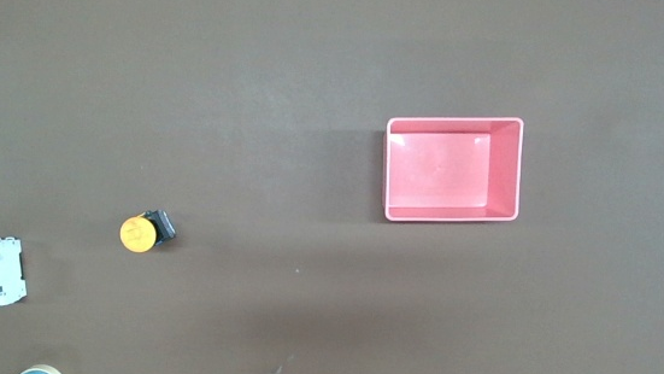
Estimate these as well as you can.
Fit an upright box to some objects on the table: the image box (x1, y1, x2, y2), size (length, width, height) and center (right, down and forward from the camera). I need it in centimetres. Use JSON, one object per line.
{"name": "pink plastic box", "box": [383, 118, 523, 222], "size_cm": [14.0, 11.5, 5.7], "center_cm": [13.5, -1.8, 55.6]}

